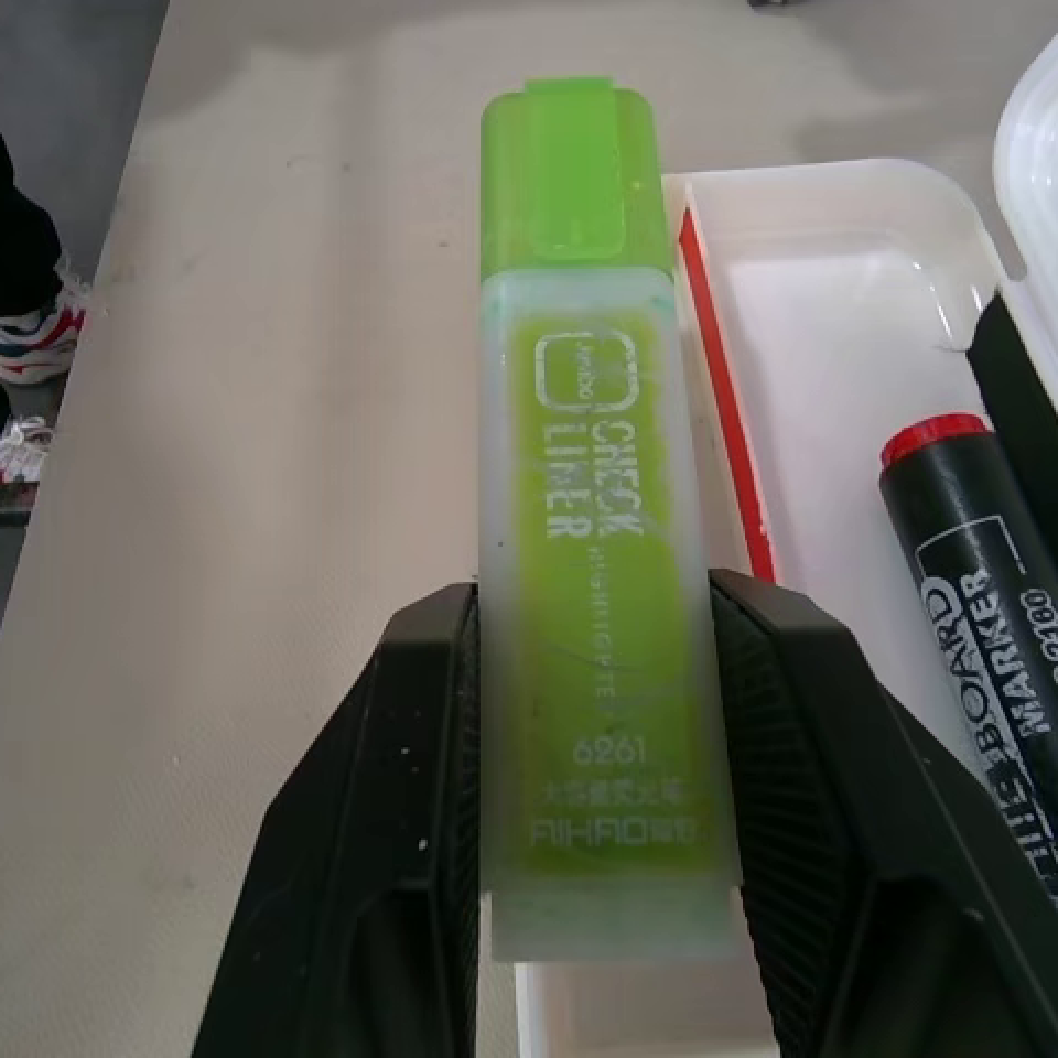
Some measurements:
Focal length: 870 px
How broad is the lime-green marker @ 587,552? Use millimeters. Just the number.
23
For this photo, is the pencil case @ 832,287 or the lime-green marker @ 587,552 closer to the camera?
lime-green marker
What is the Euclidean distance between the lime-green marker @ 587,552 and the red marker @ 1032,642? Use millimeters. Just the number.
71
